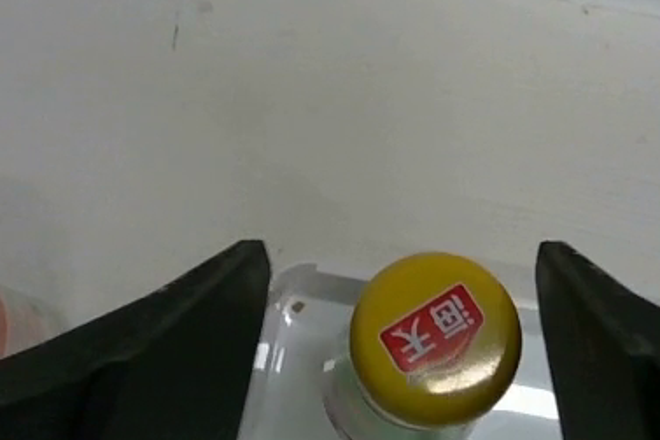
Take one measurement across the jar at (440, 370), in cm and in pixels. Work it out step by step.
Physical size ~ 3.1 cm
Endpoints: (351, 324), (497, 399)
Apparent size = sqrt((497 - 351)**2 + (399 - 324)**2) = 164 px
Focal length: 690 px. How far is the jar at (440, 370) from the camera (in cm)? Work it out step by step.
Distance = focal length * physical size / apparent size = 690 * 3.1 / 164 = 13.0 cm
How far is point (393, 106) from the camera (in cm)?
36.1
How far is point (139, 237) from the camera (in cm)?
32.4
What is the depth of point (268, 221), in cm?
33.2
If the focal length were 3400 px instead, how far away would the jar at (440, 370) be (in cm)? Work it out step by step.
Distance = focal length * physical size / apparent size = 3400 * 3.1 / 164 = 64.3 cm
